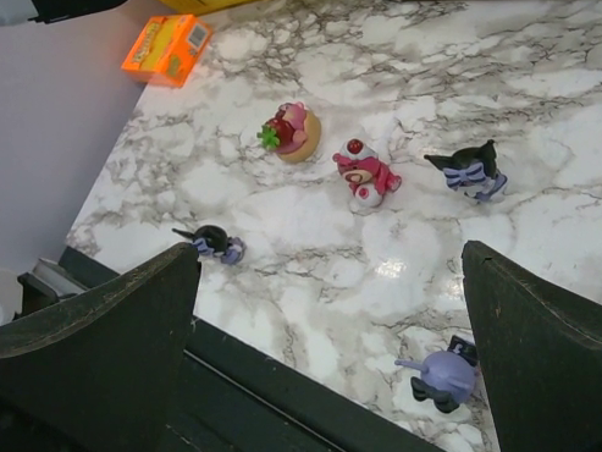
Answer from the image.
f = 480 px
### What's the sideways correction so the jaws line up with the small red-pink toy @ (x=370, y=177) in m?
Right 0.027 m

### how far away is the small red-pink toy @ (x=370, y=177) from the camera in this shot
Use m.
0.416 m

### Work out how far left or right the dark toy @ (x=213, y=241) is from the claw. Use m.
Left 0.123 m

### In gripper-forward terms, how far away is the dark toy @ (x=213, y=241) from the tips in m?
0.183 m

